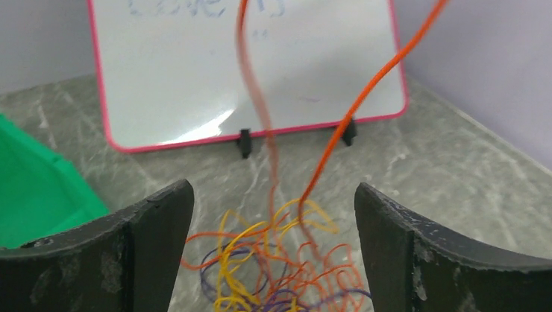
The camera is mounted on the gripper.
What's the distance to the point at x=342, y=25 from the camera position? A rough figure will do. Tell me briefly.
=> Maybe 0.46m.
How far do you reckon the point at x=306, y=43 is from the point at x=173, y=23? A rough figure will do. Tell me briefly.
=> Roughly 0.18m in a straight line.
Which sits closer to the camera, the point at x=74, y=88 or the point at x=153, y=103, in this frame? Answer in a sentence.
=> The point at x=153, y=103 is the nearer one.
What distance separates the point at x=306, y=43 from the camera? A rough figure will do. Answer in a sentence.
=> The depth is 0.45m.
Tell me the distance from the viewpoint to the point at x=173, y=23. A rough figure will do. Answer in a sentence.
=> It's 0.42m away.
